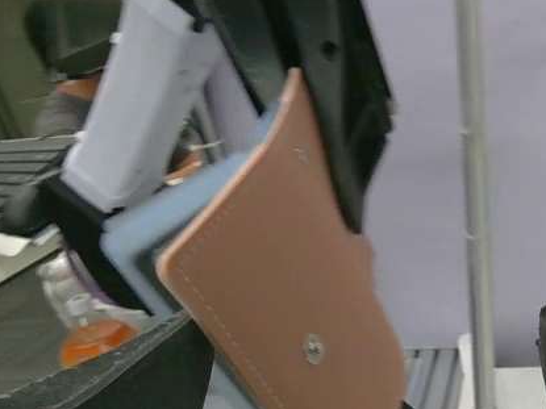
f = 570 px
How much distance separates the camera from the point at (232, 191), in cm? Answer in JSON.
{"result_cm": 15.4}
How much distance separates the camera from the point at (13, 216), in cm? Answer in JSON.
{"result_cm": 62.4}
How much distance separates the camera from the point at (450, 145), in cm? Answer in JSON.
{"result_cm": 68.5}
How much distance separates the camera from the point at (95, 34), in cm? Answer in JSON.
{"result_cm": 71.0}
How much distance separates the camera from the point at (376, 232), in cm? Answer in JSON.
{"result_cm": 77.0}
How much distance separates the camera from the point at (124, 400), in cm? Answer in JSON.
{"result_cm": 10.1}
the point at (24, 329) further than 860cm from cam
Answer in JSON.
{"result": false}
